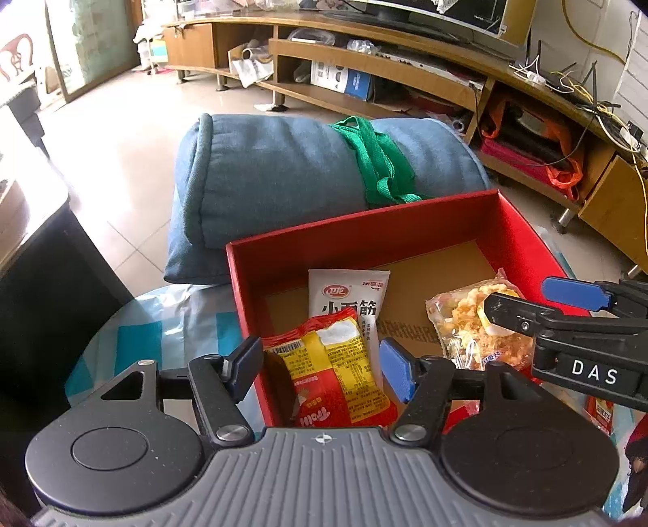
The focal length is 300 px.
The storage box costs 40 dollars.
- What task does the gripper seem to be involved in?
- Packing or unpacking snacks
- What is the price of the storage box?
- The storage box costs 40 dollars.
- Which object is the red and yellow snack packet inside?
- The red box
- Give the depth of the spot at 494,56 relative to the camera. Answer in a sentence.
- I'd estimate 26.3 inches.
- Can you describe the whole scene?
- A red open box holding several packaged snacks sits in front of a rolled blue cushion or mat with a green strap. Behind them, a long wooden TV stand with shelves, cables and assorted items stands on a tiled floor. Black gripper parts with blue tips reach in from the bottom and right.
